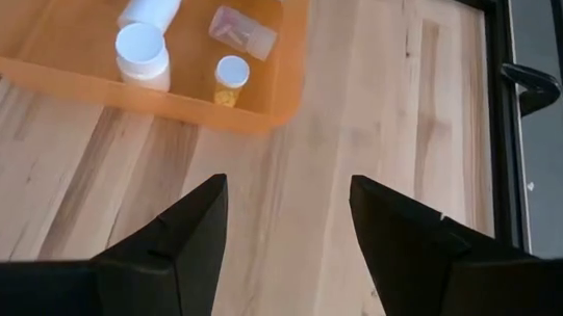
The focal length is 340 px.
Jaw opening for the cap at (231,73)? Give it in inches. About 1.0 in, judging by the image.
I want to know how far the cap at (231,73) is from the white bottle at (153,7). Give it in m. Around 0.097 m.
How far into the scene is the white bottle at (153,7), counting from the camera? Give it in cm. 29.4 cm from the camera.
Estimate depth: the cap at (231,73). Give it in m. Somewhere near 0.270 m.
